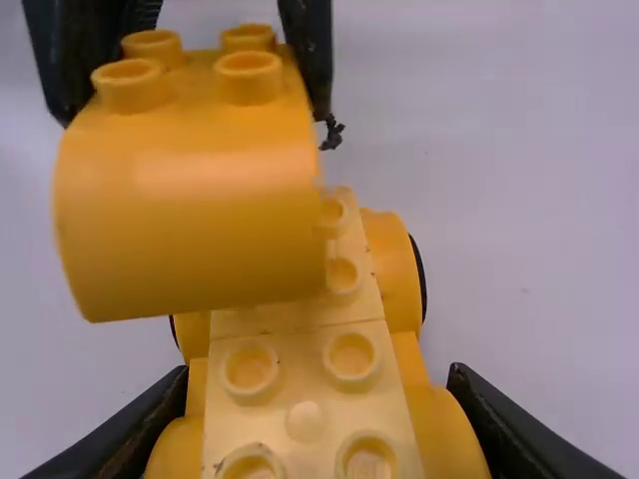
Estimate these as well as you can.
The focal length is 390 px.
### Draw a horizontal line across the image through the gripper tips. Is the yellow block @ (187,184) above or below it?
The yellow block @ (187,184) appears above the gripper tips in the image.

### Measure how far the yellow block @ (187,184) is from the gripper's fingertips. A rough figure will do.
7 centimeters in a straight line.

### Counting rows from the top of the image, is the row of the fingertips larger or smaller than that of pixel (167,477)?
The row number is smaller for the fingertips.

